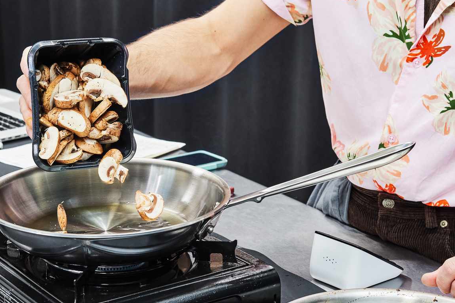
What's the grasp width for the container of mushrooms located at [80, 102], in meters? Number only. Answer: 0.12
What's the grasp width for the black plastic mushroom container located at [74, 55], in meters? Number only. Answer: 0.12
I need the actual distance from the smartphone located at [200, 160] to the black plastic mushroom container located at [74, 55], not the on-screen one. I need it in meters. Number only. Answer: 0.55
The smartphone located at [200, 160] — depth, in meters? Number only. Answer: 1.80
